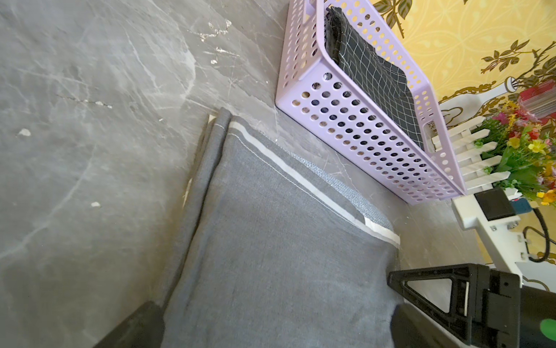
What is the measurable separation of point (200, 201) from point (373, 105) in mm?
191

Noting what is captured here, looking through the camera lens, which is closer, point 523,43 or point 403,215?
point 403,215

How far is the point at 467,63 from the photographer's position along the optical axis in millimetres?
605

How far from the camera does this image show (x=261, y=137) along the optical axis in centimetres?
23.3

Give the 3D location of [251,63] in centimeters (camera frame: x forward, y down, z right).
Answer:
(28.2, -11.9, -3.0)

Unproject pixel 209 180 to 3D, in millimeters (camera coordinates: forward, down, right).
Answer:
(187, 5, -53)

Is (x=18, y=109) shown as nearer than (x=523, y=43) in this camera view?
Yes

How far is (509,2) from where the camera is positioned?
49.4 cm

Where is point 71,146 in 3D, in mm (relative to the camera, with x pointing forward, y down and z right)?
(141, -15, -123)

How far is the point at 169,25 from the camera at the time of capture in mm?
223

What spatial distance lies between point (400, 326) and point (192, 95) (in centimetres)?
20.7

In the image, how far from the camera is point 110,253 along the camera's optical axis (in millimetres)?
135

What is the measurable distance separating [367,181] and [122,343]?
0.34 metres

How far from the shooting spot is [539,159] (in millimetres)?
501

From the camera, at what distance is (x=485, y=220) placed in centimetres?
26.0

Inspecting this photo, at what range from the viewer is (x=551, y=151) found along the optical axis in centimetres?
48.6

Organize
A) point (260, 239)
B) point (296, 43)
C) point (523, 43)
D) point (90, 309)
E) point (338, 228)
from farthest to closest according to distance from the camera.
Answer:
point (523, 43), point (296, 43), point (338, 228), point (260, 239), point (90, 309)

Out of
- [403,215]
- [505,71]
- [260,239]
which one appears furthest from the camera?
[505,71]

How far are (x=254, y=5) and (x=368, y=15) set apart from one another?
0.699 feet

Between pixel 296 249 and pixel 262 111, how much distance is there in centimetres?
14.0

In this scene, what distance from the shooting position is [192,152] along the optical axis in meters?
0.19

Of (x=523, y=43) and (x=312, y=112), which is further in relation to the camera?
(x=523, y=43)

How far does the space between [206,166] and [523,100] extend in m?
0.92
